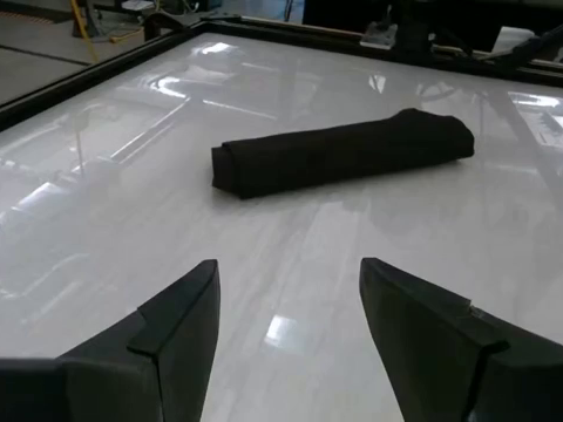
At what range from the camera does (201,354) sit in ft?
0.27

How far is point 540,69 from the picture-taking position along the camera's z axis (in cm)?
61.5

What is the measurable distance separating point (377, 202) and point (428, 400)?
11.43 inches

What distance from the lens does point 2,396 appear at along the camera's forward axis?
0.03 meters

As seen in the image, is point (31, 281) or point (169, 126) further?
point (169, 126)

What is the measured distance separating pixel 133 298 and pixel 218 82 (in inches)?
14.90

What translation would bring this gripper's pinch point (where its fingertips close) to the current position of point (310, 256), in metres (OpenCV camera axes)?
(0.020, 0.014, 0.181)

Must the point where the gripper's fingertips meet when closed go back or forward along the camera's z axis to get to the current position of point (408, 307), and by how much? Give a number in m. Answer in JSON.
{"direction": "back", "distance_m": 0.028}

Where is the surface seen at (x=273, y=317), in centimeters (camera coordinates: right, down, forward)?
(-0.5, 6.8, 24.2)

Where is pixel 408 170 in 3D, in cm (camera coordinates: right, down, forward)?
(13.1, -4.2, 40.6)

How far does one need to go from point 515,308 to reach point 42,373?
0.30 metres

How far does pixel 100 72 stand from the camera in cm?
50.4

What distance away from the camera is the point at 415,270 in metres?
0.29

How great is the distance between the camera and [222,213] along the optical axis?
319 mm

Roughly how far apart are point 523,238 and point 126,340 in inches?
14.22

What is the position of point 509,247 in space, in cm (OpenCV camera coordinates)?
(18.7, 3.0, 32.5)

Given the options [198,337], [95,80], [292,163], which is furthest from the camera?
[95,80]

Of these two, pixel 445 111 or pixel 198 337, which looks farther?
pixel 445 111

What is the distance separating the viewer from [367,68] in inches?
25.12

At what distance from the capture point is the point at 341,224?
32.5 centimetres

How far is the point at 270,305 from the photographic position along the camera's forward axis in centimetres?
24.9

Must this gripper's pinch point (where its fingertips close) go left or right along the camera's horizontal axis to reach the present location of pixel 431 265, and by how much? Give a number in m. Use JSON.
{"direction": "right", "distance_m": 0.111}

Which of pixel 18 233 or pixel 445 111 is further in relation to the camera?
pixel 445 111

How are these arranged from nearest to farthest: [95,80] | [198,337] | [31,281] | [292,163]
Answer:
1. [198,337]
2. [31,281]
3. [292,163]
4. [95,80]

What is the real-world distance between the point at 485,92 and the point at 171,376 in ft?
2.14

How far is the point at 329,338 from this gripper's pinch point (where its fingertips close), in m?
0.14

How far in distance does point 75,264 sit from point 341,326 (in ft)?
0.61
